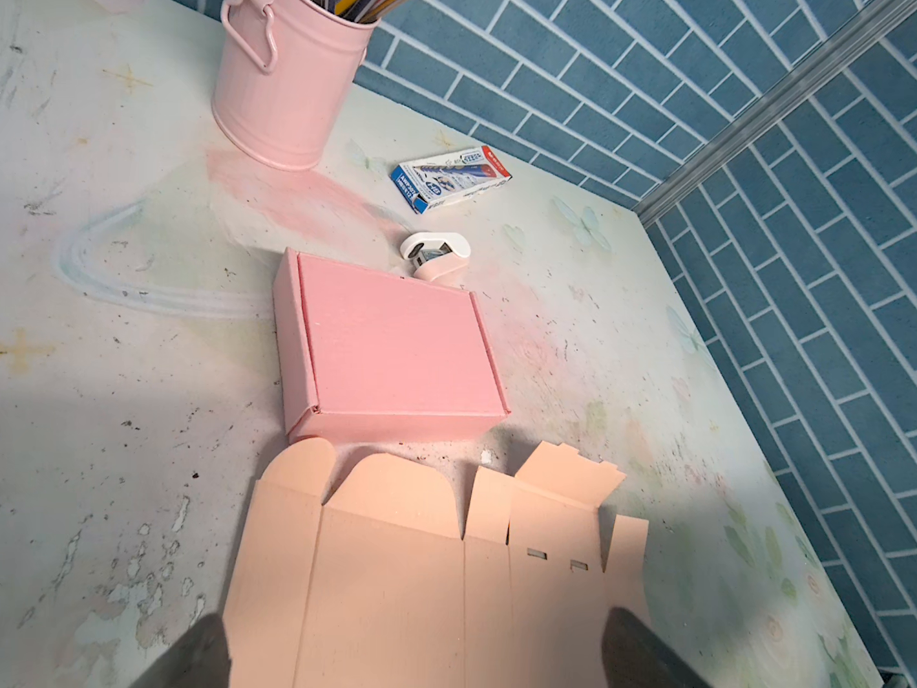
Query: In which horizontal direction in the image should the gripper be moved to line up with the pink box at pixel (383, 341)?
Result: left
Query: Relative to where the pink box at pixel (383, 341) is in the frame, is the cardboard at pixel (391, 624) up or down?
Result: down
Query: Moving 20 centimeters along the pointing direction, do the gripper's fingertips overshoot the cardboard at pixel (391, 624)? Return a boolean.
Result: true
